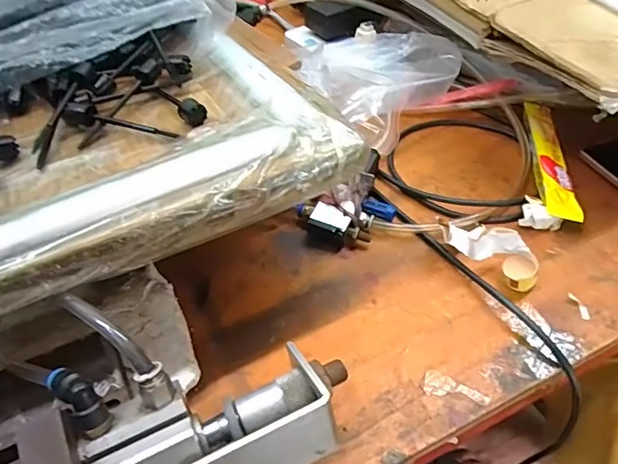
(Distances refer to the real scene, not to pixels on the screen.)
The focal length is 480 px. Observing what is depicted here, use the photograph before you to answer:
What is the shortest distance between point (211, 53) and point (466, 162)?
0.28 m

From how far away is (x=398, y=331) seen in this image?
0.37m

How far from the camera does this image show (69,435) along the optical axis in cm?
22.1

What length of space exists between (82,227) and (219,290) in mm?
159

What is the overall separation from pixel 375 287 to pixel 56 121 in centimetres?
26.6

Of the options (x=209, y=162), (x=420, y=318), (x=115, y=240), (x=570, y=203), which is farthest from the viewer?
(x=570, y=203)

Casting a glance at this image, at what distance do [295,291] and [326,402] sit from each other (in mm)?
162

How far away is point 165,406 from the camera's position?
23.8cm

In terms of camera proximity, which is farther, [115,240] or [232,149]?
[232,149]

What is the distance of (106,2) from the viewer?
13.45 inches

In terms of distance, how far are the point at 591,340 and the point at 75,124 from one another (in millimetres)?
400

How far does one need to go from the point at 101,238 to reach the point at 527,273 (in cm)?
30.8

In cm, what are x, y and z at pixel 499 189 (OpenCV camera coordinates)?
(18.5, -4.2, 47.2)

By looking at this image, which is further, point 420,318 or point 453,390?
point 420,318

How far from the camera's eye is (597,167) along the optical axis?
1.564ft

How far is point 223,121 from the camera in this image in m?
0.32

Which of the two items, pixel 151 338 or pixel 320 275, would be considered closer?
pixel 151 338

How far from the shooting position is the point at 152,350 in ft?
1.07

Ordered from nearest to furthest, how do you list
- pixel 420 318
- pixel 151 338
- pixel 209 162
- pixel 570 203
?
pixel 209 162, pixel 151 338, pixel 420 318, pixel 570 203

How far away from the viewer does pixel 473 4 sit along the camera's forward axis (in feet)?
1.55

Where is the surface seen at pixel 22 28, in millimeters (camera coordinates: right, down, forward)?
(-188, -133, 314)

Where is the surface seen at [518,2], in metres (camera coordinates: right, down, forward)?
(0.201, -0.220, 0.466)

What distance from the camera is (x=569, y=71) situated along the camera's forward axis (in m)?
0.40
